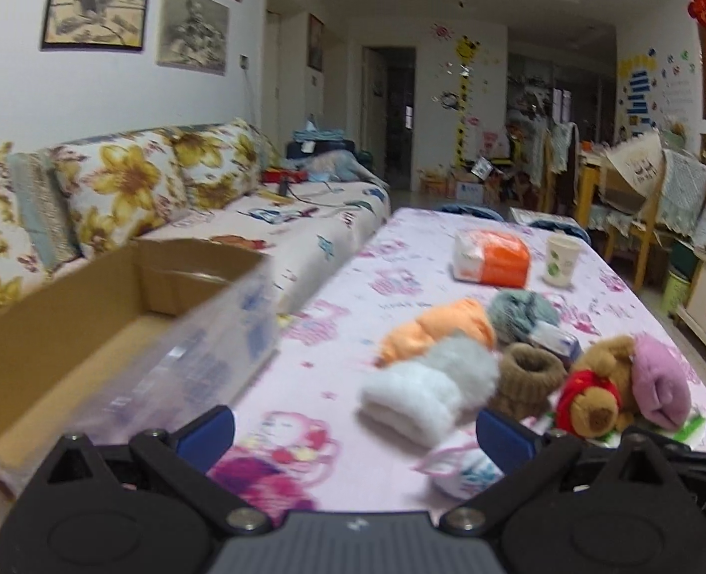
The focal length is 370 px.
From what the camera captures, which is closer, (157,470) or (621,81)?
(157,470)

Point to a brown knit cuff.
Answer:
[529, 377]

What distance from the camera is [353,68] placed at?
11.113ft

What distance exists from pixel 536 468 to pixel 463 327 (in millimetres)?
245

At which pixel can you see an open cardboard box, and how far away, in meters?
(85, 332), 0.318 meters

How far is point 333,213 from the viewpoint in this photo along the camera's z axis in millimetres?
1282

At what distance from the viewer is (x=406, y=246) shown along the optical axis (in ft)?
2.306

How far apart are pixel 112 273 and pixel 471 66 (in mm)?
4012

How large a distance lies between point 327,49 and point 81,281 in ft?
12.065

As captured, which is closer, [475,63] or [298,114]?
[298,114]

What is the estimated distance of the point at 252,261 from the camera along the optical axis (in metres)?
0.333

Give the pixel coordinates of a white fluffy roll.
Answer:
(424, 397)

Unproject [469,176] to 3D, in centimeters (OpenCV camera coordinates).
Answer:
(120.1, -117.0, 364.8)

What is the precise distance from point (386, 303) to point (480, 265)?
16.5 centimetres

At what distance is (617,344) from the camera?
24.7 cm

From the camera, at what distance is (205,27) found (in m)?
1.403

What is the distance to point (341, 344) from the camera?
38.5cm

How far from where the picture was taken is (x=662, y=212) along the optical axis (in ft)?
4.293

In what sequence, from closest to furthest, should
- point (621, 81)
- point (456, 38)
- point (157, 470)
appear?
point (157, 470), point (621, 81), point (456, 38)

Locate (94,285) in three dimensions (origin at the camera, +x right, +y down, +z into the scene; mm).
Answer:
(-272, -8, 326)

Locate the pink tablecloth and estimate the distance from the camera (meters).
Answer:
(340, 297), 0.488 meters

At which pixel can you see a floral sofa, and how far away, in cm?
[110,192], 82.3 cm
